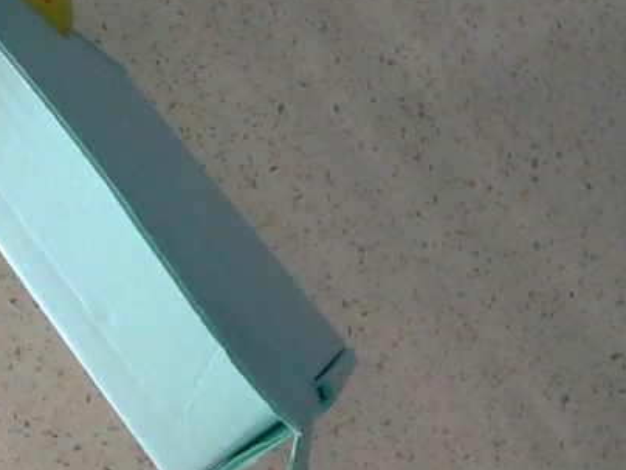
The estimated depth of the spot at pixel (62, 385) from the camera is 26.5 cm.
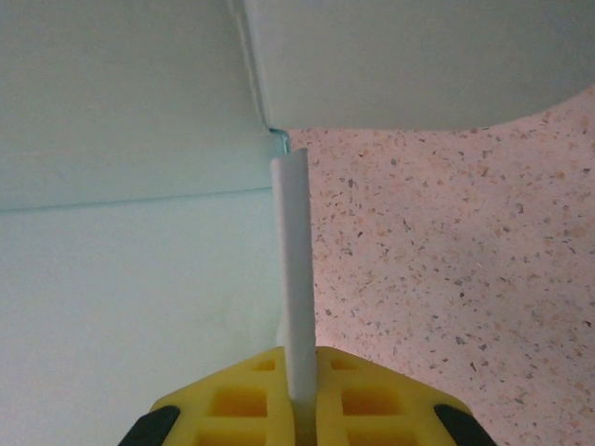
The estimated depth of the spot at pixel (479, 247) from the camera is 16.8 cm.
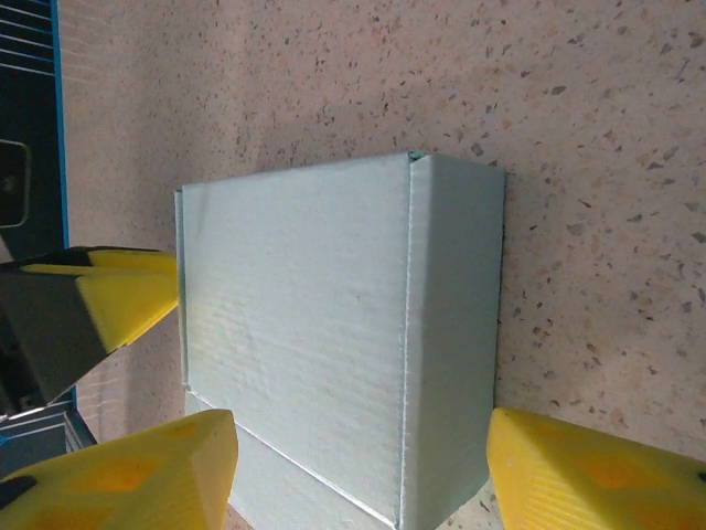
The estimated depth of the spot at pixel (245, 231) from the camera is 16.6 cm.
